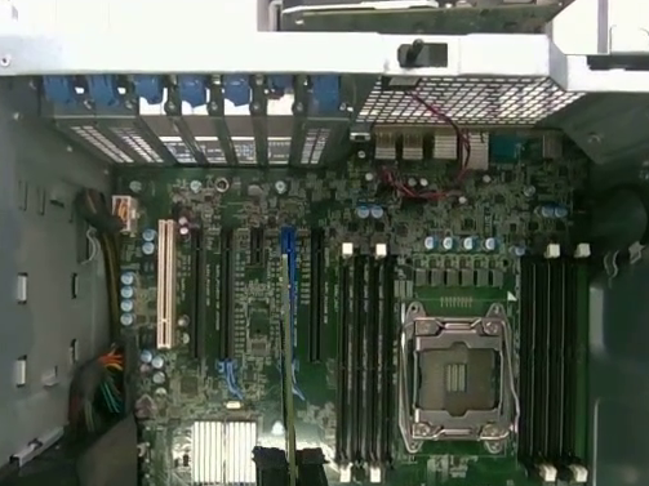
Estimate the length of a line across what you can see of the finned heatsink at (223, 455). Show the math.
True size ≈ 4.5 cm
Endpoints: (223, 419), (223, 485)
Size in the image = 485 − 419 = 66 px
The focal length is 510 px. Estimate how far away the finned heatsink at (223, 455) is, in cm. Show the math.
Distance = focal length × true size ÷ size in the image = 510 × 4.5 ÷ 66 = 34.8 cm
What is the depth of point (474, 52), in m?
0.199
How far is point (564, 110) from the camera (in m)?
0.281
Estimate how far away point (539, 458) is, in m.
0.340
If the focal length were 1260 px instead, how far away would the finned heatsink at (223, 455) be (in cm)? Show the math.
Distance = focal length × true size ÷ size in the image = 1260 × 4.5 ÷ 66 = 85.9 cm
